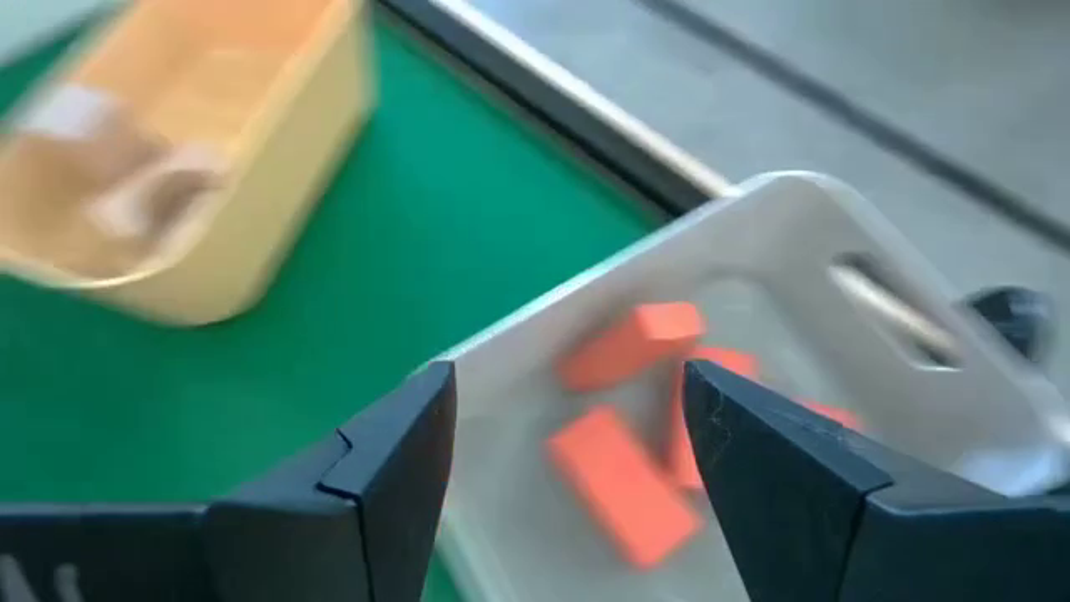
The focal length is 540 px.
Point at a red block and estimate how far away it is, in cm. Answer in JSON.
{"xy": [641, 510], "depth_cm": 21.3}
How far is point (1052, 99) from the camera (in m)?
1.47
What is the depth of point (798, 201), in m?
0.22
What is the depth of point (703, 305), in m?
0.28
